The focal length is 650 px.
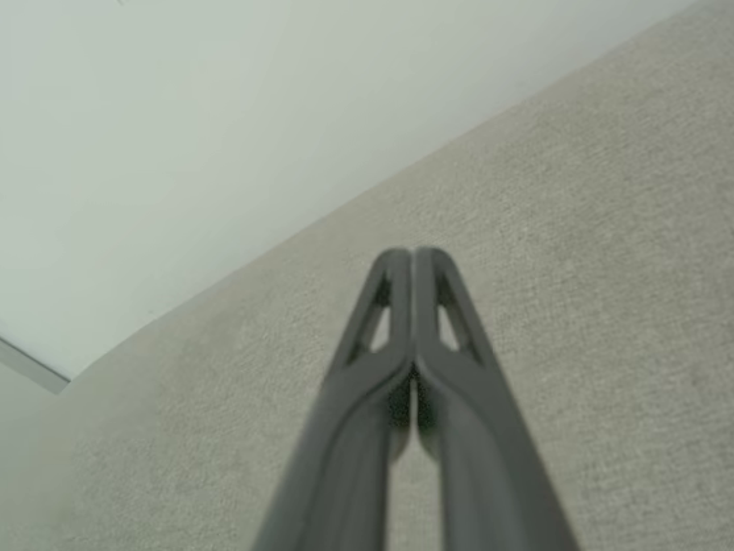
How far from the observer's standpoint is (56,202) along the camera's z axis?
0.88m

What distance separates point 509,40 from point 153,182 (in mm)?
473

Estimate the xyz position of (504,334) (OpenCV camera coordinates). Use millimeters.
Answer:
(64, 27, 297)

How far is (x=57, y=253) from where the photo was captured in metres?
0.95

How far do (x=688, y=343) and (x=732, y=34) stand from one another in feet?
0.69

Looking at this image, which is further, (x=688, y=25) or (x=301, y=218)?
(x=301, y=218)

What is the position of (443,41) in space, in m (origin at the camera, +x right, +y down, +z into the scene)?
(0.076, -0.234, 0.624)

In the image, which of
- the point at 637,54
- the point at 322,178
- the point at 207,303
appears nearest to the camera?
the point at 637,54

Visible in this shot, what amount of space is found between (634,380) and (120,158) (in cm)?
72.2

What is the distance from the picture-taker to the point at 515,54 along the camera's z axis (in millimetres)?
618

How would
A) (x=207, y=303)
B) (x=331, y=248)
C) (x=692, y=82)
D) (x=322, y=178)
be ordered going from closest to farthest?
(x=692, y=82)
(x=331, y=248)
(x=207, y=303)
(x=322, y=178)

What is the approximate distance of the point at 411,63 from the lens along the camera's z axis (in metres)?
0.65

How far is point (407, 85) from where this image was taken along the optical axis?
0.66 meters

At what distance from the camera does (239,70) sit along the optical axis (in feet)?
2.25

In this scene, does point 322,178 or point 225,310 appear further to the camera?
point 322,178

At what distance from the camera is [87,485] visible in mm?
510

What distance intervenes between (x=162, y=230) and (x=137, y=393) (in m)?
0.36

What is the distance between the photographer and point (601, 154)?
0.34 m

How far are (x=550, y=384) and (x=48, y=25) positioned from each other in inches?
26.82

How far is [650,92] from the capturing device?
0.35m

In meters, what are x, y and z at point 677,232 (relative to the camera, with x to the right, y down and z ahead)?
(0.132, -0.018, 0.264)

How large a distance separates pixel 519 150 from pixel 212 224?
1.769 feet

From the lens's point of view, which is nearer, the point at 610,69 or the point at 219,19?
the point at 610,69
